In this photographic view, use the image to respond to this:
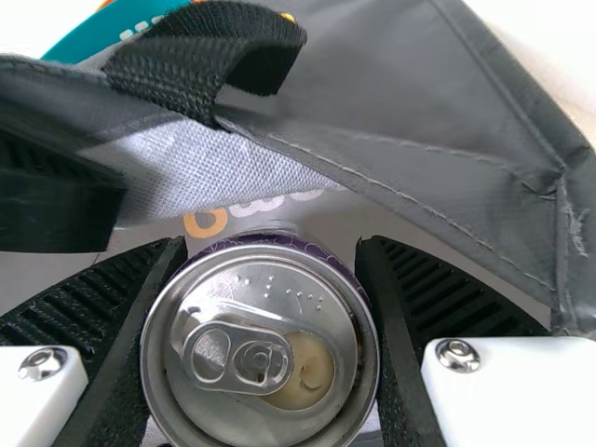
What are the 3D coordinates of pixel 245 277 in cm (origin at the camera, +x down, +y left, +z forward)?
(1.3, 1.3, 8.7)

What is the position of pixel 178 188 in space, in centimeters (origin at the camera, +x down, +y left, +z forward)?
(-1.1, 3.8, 11.7)

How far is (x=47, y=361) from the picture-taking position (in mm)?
63

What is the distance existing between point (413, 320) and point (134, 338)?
60 mm

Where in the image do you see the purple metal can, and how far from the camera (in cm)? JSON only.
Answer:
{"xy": [262, 349], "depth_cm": 8.0}

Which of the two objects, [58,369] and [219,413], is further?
[219,413]

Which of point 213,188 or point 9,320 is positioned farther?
point 213,188

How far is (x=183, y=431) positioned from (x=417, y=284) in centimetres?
6.4

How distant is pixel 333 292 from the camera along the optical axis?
86 mm

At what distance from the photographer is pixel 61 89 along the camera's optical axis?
0.10m

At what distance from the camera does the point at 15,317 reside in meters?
0.08

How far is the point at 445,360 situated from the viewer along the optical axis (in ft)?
0.21

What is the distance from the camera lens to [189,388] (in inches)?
3.29

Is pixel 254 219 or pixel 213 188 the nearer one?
pixel 213 188

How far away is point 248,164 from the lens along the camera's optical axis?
0.12 meters

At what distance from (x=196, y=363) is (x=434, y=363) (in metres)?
0.05

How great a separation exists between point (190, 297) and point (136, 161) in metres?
0.05

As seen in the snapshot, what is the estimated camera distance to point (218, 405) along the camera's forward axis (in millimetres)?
83
